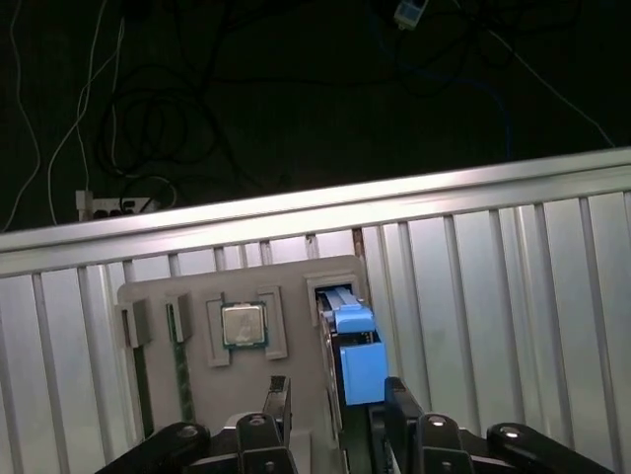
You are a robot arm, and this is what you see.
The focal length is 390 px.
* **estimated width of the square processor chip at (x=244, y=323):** 35 mm.
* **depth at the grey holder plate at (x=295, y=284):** 327 mm.
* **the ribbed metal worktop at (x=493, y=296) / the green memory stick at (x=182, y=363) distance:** 268 mm.
